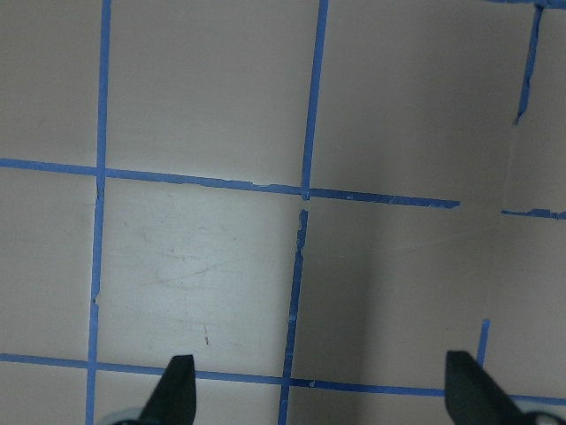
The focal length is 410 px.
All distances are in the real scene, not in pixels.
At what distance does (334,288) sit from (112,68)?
354 mm

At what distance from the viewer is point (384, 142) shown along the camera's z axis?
472mm

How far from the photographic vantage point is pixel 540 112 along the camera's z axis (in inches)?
18.52

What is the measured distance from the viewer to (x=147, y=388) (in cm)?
50.5

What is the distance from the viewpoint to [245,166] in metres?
0.473

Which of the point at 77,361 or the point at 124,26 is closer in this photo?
the point at 124,26

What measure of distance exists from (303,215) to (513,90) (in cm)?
27.6

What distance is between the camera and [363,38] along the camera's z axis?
0.455 meters

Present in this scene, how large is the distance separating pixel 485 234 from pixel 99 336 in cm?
47.7

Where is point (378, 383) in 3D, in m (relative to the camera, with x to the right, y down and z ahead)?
(0.109, 0.213, 0.513)

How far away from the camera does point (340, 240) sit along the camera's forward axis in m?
0.487

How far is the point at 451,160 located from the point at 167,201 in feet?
1.083

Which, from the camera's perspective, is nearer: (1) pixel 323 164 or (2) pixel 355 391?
(1) pixel 323 164

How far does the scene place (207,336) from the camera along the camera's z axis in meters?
0.499

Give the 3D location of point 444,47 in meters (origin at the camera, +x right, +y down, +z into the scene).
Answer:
(0.171, -0.183, 0.458)

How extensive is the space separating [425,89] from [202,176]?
0.271m

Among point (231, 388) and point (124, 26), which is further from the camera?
point (231, 388)

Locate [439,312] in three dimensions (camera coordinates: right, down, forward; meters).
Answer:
(0.182, 0.122, 0.502)

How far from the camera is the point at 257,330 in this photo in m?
0.500

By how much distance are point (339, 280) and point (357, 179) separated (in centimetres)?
12.2

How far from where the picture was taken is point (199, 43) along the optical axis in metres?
0.452
